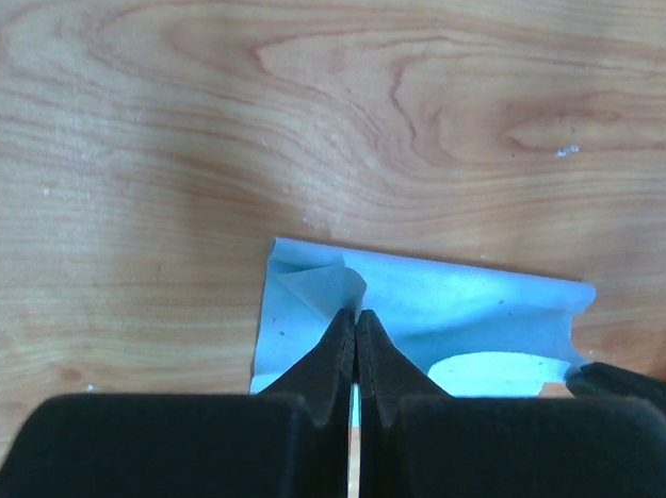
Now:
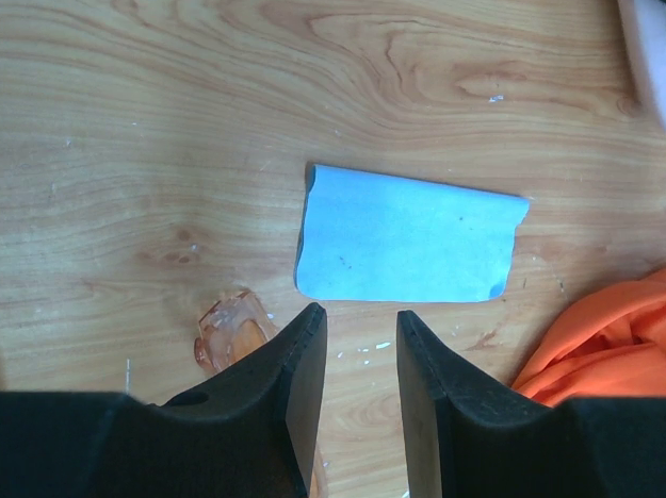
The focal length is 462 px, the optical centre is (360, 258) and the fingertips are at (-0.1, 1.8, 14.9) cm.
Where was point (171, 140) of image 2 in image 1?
[27, 254]
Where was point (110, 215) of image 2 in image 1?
out of view
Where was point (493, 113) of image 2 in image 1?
[560, 172]
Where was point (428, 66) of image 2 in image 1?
[462, 110]
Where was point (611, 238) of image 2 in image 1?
out of view
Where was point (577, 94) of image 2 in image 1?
out of view
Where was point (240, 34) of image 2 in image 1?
[129, 81]
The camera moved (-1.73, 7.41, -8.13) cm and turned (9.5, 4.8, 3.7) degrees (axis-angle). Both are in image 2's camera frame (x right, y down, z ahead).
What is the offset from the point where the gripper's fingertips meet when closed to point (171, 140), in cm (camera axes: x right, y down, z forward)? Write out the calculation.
Match in image 1: (27, 254)
Lens distortion: small
Corrected for the turn = (27, 254) rotated by (-9.5, -4.8, -3.7) degrees = (-39, 358)
Shift in y = 358 - 140 = 218 px
Pixels from centre = 358 - 258 = 100 px
Depth = (focal length * move down - pixels from centre * move ahead) / shift = (462 * 7.41 - 100 * (-8.13)) / 218 = (3423.42 - (-813)) / 218 = 4236.42 / 218 = 19.4 cm
Right of the camera = (x - centre x) * depth / focal length = (171 - 360) * 19.4 / 462 = -7.9 cm
Down from the camera = (y - centre y) * depth / focal length = (140 - 258) * 19.4 / 462 = -5.0 cm
From the fingertips = (right, down, depth) - fingertips = (-7.9, -5.0, 19.4) - (-0.1, 1.8, 14.9) = (-7.8, -6.8, 4.5) cm
Between the fingers? no
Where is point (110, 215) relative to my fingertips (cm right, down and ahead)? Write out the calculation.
Match in image 1: out of view, so can't triangulate
Depth by eye: about 19.0 cm
Right of the camera = (x - centre x) * depth / focal length = (110 - 360) * 19.0 / 462 = -10.3 cm
Down from the camera = (y - centre y) * depth / focal length = (215 - 258) * 19.0 / 462 = -1.8 cm
From the fingertips = (right, down, depth) - fingertips = (-10.3, -1.8, 19.0) - (-0.1, 1.8, 14.9) = (-10.2, -3.6, 4.1) cm
Between the fingers? no
